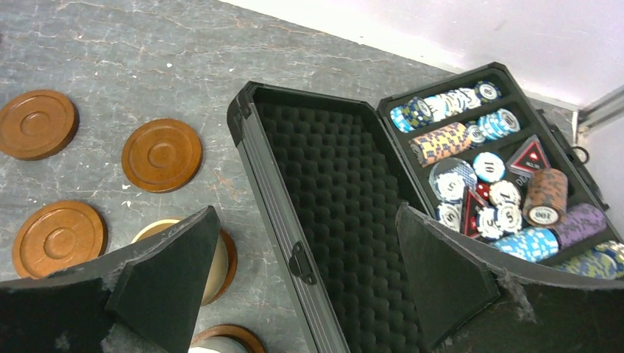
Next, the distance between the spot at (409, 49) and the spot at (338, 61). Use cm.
approx. 12.0 cm
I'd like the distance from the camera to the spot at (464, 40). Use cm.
approx. 48.5 cm
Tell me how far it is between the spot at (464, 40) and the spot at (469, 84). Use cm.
approx. 8.0 cm
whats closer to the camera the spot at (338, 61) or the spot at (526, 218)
the spot at (526, 218)
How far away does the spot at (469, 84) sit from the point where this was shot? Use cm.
approx. 46.0 cm
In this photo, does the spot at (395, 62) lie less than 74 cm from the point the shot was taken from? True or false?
true
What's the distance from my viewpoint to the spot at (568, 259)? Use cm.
approx. 37.5 cm
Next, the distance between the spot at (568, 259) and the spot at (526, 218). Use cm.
approx. 6.9 cm
